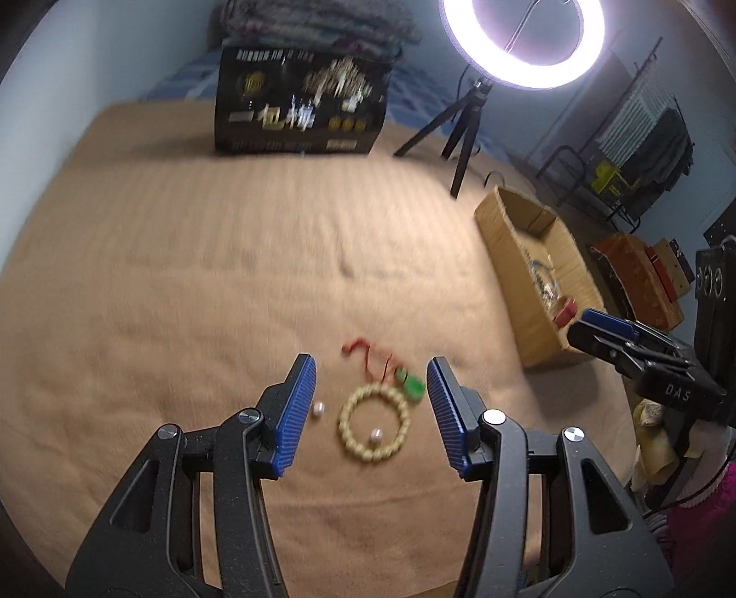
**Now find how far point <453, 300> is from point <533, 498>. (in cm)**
25.1 centimeters

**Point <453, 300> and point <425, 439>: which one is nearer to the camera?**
point <425, 439>

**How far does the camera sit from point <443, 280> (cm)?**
31.6 centimeters

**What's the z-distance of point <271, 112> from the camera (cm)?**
29.0 centimeters

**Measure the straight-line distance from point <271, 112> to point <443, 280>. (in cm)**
29.9 centimeters

